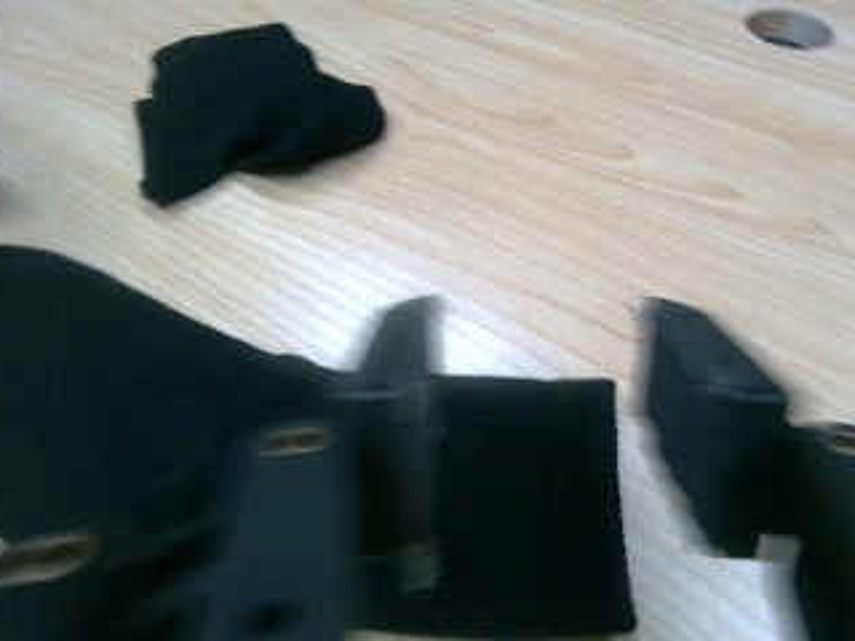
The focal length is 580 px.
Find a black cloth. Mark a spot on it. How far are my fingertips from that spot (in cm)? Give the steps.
Where the fingertips would meet: pixel (528, 353), depth ≈ 11.2 cm
Black cloth: pixel (244, 113), depth ≈ 24.6 cm
Ahead = object depth − fingertip depth = 24.6 − 11.2 = 13.4 cm
Right of the fingertips ≈ -11.0 cm
Down from the fingertips ≈ -9.4 cm
Distance = √(ahead² + right² + down²) = √(13.4² + (-11.0)² + (-9.4)²) = 19.7 cm
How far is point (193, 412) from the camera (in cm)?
17.5
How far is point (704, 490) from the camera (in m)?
0.08
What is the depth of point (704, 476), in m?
0.08
